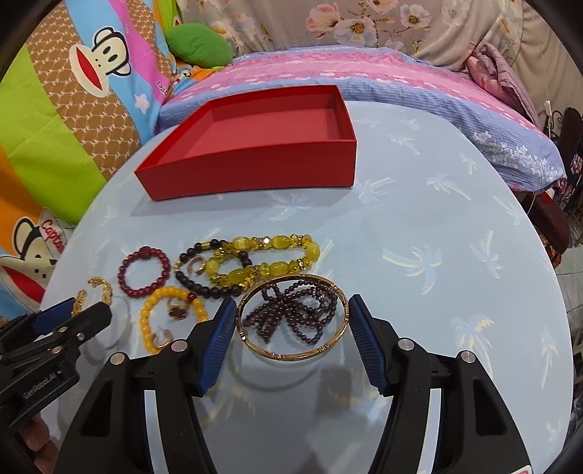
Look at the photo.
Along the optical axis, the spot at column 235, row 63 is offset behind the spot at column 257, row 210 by 57.8 centimeters.
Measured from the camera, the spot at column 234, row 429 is 10.0 centimeters away.
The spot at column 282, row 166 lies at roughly 19.6 centimeters from the camera.
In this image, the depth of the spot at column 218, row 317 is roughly 9.6 centimeters.
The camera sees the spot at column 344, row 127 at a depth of 23.4 centimeters.
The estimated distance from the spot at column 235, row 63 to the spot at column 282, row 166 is 101.8 centimeters.
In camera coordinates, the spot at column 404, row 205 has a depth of 19.0 centimeters.
